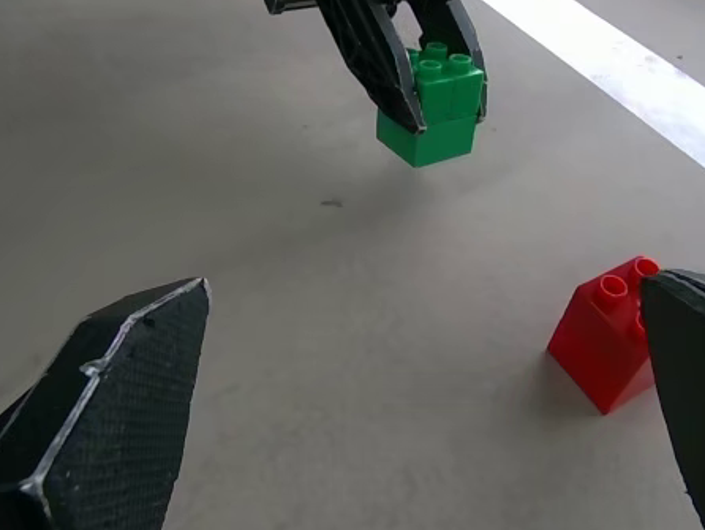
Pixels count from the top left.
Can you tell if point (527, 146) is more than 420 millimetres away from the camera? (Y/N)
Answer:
N
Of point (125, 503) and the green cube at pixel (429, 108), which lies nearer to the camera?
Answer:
point (125, 503)
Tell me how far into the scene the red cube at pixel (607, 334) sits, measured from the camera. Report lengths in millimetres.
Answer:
191 millimetres
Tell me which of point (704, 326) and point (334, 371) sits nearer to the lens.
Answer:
point (704, 326)
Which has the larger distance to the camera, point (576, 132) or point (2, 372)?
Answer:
point (576, 132)
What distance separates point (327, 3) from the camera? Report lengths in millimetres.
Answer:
246 millimetres
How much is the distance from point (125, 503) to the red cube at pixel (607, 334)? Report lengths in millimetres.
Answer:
158 millimetres
